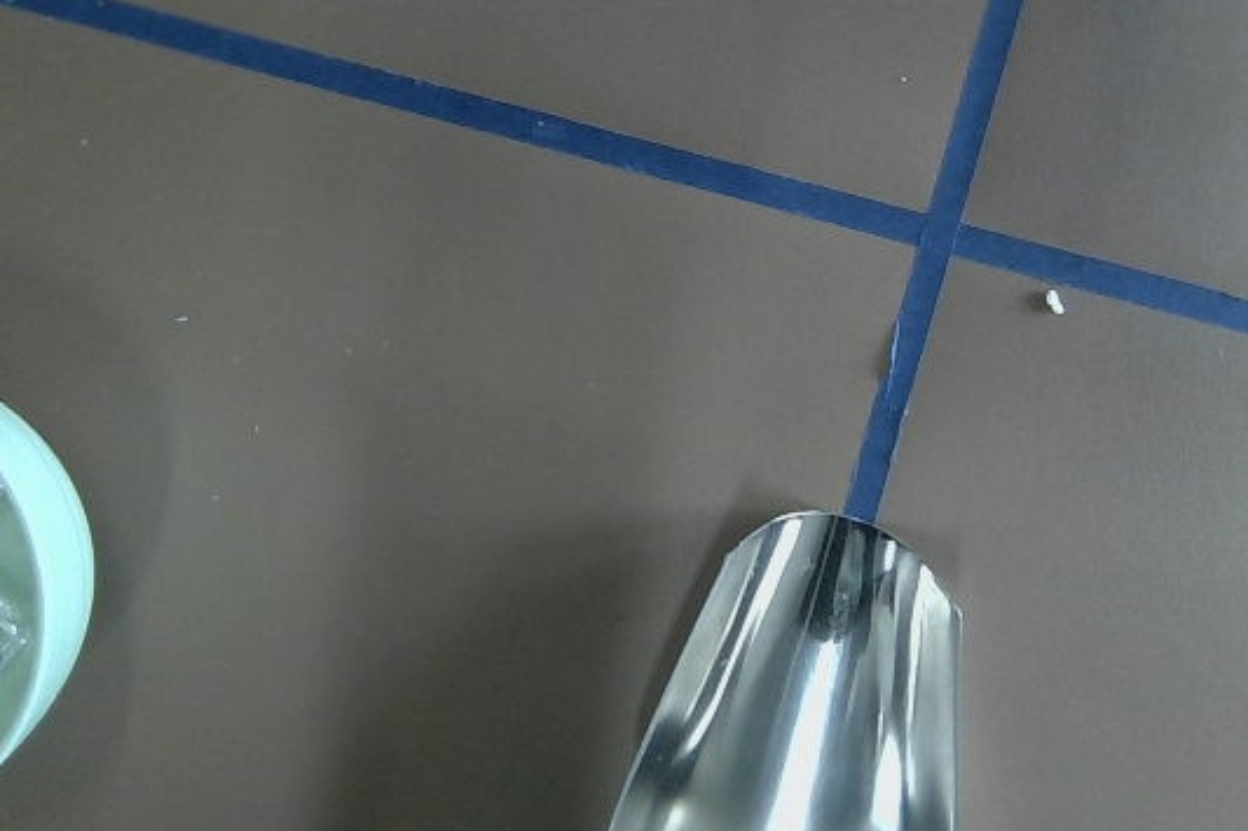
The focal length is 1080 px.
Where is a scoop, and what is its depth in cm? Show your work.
Pixel: (792, 778)
Endpoints: (657, 711), (957, 717)
Size in pixels = √((957 - 657)² + (717 - 711)²) = 300 px
True size ≈ 8.8 cm
Distance = focal length × true size / size in pixels = 1080 × 8.8 / 300 = 31.7 cm
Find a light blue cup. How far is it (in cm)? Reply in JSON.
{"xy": [43, 527], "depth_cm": 29.8}
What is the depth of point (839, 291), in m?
0.327
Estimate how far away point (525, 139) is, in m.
0.325
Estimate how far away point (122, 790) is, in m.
0.343
